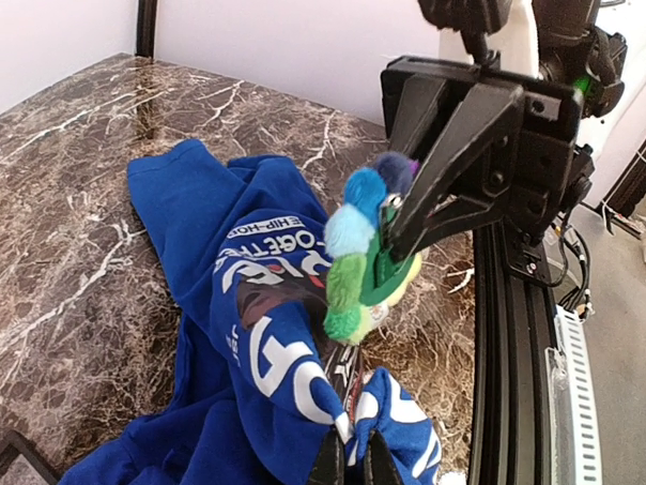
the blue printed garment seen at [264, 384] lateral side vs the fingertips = Left
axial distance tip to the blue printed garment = 2.5 cm
